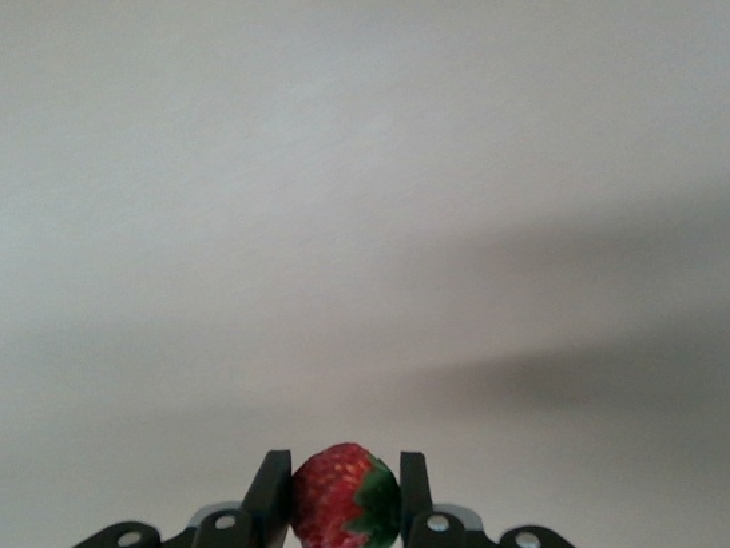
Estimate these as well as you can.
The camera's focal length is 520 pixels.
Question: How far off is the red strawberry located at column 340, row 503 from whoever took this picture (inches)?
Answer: 6.0 inches

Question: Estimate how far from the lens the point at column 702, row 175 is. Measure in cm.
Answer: 23.9 centimetres

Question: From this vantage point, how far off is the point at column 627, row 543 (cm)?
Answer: 27.9 centimetres

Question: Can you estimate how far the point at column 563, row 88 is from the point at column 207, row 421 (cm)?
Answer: 27.3 centimetres

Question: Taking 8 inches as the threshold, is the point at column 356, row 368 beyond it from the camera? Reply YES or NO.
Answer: YES

